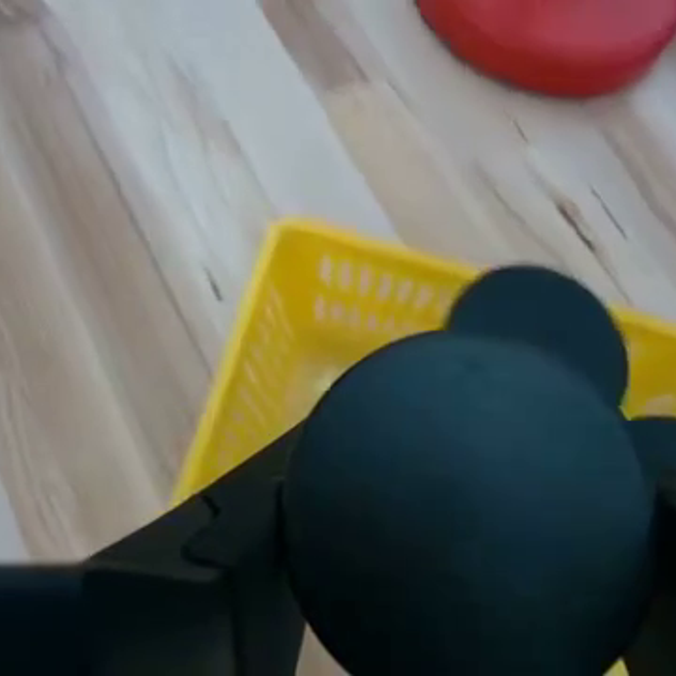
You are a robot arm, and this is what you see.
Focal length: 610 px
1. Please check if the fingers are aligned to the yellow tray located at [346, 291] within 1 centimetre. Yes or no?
no
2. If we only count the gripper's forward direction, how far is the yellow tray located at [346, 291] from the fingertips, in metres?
0.113 metres
